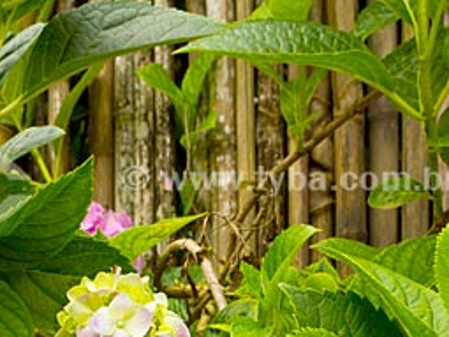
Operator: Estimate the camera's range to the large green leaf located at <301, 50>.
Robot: 1177 millimeters
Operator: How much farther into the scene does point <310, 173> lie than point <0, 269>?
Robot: 273 millimeters
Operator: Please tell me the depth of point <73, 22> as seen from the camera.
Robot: 1172 millimeters
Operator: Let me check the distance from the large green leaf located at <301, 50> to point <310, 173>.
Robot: 210 millimeters
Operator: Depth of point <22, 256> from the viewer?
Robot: 1094 millimeters
